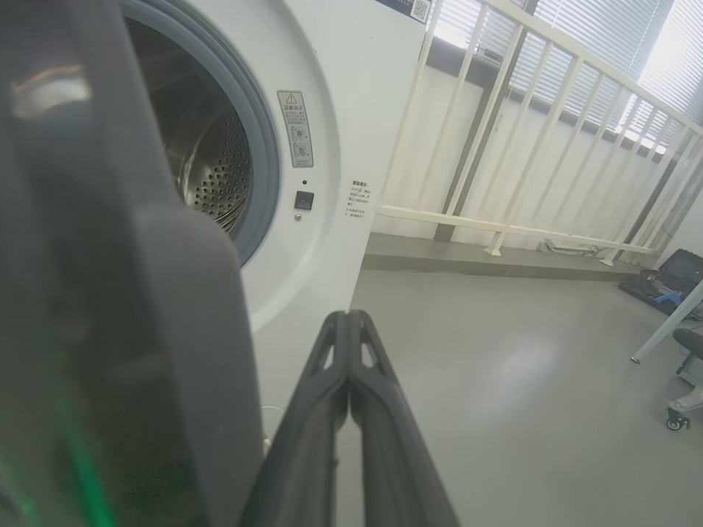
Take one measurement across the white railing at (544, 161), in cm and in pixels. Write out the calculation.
Actual size: about 74.5 cm
Edge pixels: (520, 234), (584, 48)
Size in pixels = sqrt((584 - 520)^2 + (234 - 48)^2) = 197 px
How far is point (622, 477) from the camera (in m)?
0.74
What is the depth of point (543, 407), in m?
0.89
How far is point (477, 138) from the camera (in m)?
1.35
